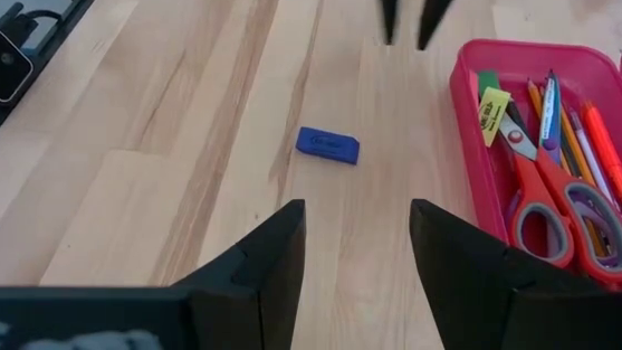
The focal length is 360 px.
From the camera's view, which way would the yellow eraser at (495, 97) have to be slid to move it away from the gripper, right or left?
right

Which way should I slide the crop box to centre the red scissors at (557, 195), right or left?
right

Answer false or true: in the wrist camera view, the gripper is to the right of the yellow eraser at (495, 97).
false

